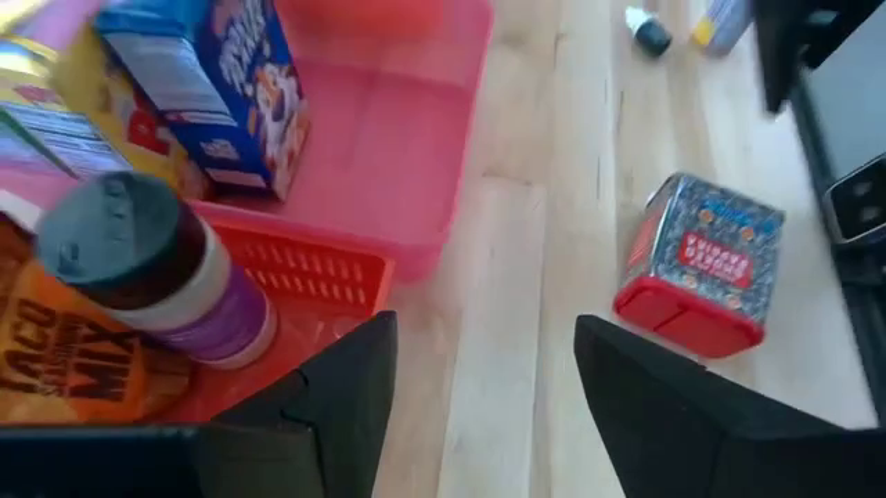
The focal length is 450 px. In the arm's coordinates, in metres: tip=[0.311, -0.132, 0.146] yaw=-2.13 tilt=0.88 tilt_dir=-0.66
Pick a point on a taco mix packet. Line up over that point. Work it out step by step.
Taco mix packet: pixel (69, 352)
Where the gripper would land: (433, 427)
Error right in the image ≈ -0.151 m
Error up in the image ≈ 0.015 m
Image right, in the arm's axes = (cos(yaw), sin(yaw)) = (cos(-2.13), sin(-2.13)) = (-0.531, -0.848)
Image up, in the arm's axes = (-sin(yaw), cos(yaw)) = (0.848, -0.531)
Move = error right × image right + error up × image up = -0.151 × (-0.531, -0.848) + 0.015 × (0.848, -0.531) = (0.093, 0.120) m
Goal = tip + move = (0.311, -0.132) + (0.093, 0.120) = (0.404, -0.012) m
Distance to move = √(0.093² + 0.120²) = 0.152 m
Lined up to begin with (within 0.02 m)? 0.152 ≥ 0.02, so no
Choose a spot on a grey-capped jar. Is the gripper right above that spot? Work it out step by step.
Grey-capped jar: pixel (152, 270)
Where the gripper would land: (433, 427)
Error right in the image ≈ -0.102 m
Error up in the image ≈ 0.028 m
Image right, in the arm's axes = (cos(yaw), sin(yaw)) = (cos(-2.13), sin(-2.13)) = (-0.531, -0.848)
Image up, in the arm's axes = (-sin(yaw), cos(yaw)) = (0.848, -0.531)
Move = error right × image right + error up × image up = -0.102 × (-0.531, -0.848) + 0.028 × (0.848, -0.531) = (0.078, 0.072) m
Goal = tip + move = (0.311, -0.132) + (0.078, 0.072) = (0.389, -0.060) m
Distance to move = √(0.078² + 0.072²) = 0.106 m
Lined up (within 0.02 m)? 0.106 ≥ 0.02, so no
